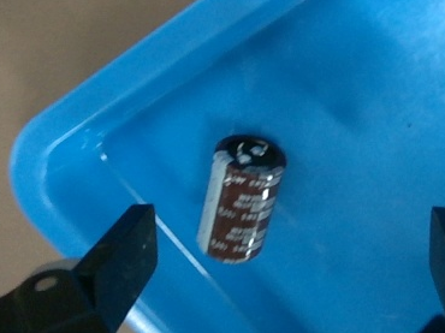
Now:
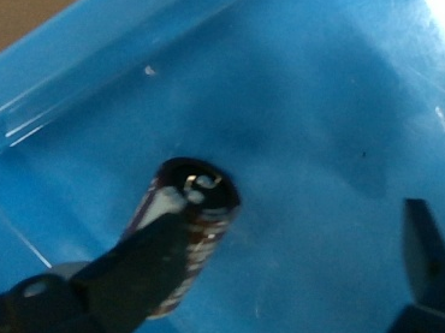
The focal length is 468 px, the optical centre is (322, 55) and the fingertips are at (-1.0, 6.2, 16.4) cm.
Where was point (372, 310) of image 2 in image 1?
[413, 261]
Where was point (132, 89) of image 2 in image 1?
[217, 77]
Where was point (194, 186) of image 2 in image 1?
[245, 153]
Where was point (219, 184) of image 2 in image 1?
[267, 151]
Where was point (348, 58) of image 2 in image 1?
[393, 45]
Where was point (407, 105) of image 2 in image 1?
[443, 83]
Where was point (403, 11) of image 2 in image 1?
[439, 5]
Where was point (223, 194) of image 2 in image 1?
[271, 157]
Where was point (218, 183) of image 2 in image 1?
[266, 150]
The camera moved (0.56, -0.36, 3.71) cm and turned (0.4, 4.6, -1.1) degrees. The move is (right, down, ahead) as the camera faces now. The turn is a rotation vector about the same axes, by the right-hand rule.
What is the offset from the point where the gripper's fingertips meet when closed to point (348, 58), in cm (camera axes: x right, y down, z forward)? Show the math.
Match in image 1: (393, 45)
Lens distortion: small, but the parallax is too slight for a reliable depth
Depth by eye ≈ 15.7 cm
Right of the camera = (x - centre x) × depth / focal length = (348 - 322) × 15.7 / 468 = 0.9 cm
Down from the camera = (y - centre y) × depth / focal length = (58 - 55) × 15.7 / 468 = 0.1 cm
From the fingertips = (right, down, depth) - fingertips = (0.9, 0.1, 15.7) - (-1.0, 6.2, 16.4) = (1.9, -6.1, -0.7) cm
Would closing now pinch that exact spot? no
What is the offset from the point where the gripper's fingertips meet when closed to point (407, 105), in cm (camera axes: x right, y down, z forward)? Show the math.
Match in image 1: (443, 83)
Lens distortion: small
Without the rotation = (443, 83) rotated by (-0.4, -4.6, 1.1) degrees = (403, 88)
Shift in y = 88 - 105 = -17 px
Pixels from centre = 88 - 55 = 33 px
Depth = (focal length × move down - pixels from centre × move ahead) / shift = (468 × (-0.36) - 33 × 3.71) / (-17) = (-168.48 - 122.43) / (-17) = -290.91 / (-17) = 17.1 cm
Right of the camera = (x - centre x) × depth / focal length = (407 - 322) × 17.1 / 468 = 3.1 cm
Down from the camera = (y - centre y) × depth / focal length = (105 - 55) × 17.1 / 468 = 1.8 cm
From the fingertips = (right, down, depth) - fingertips = (3.1, 1.8, 17.1) - (-1.0, 6.2, 16.4) = (4.1, -4.4, 0.7) cm
Would closing now pinch that exact spot? no
